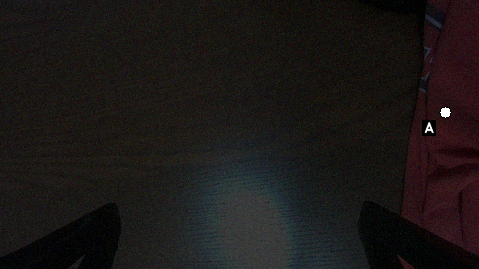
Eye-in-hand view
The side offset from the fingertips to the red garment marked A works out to 17 centimeters to the right.
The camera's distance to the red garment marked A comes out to 20 centimeters.
